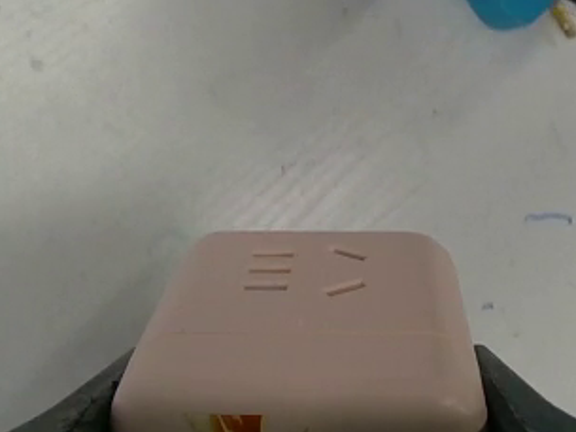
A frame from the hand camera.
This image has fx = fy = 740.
In the real scene, the surface at (508, 380) and the surface at (93, 49) are separated by 158 mm, point to point.
In the real scene, the surface at (250, 425) and the surface at (471, 191) are separated by 186 mm, point to point.
In the real scene, the surface at (548, 155) and the surface at (423, 382) are separated by 205 mm, point to point.
